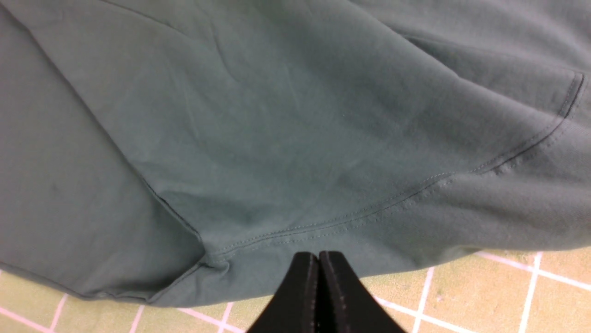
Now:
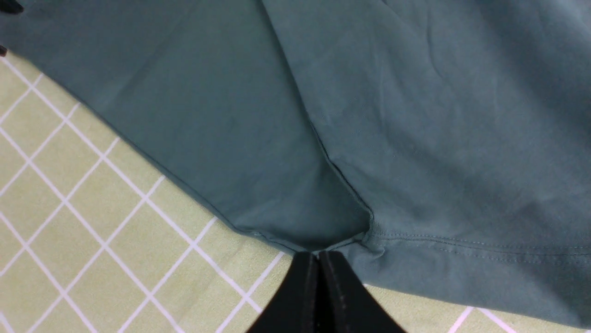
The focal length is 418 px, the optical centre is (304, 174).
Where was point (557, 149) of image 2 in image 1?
[354, 116]
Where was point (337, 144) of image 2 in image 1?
[162, 176]
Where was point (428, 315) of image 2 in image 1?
hidden
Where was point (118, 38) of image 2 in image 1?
out of view
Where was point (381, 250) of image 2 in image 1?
[225, 265]
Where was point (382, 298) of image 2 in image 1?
[244, 309]
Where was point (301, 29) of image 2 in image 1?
[96, 74]
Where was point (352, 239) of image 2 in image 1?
[198, 264]
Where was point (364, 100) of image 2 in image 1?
[175, 125]
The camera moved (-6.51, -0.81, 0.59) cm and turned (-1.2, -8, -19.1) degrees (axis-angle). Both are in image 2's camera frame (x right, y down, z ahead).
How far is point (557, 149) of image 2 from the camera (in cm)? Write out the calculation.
Same point in image 1: (354, 116)
Lens distortion: small
With the camera's turn undone = (354, 116) rotated by (1.2, 8, 19.1) degrees = (432, 135)
Shift in x = 432 - 557 = -125 px
Pixels from centre = 432 - 304 = 128 px
Depth = (focal length * move right - pixels from centre * move ahead) / shift = (418 * (-6.51) - 128 * 0.59) / (-125) = (-2721.18 - 75.52) / (-125) = -2796.7 / (-125) = 22.4 cm
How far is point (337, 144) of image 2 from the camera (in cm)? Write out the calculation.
Same point in image 1: (162, 176)
Lens distortion: small
With the camera's turn undone = (162, 176) rotated by (1.2, 8, 19.1) degrees = (232, 132)
Shift in x = 232 - 337 = -105 px
Pixels from centre = 232 - 304 = -72 px
Depth = (focal length * move right - pixels from centre * move ahead) / shift = (418 * (-6.51) - (-72) * 0.59) / (-105) = (-2721.18 - (-42.48)) / (-105) = -2678.7 / (-105) = 25.5 cm
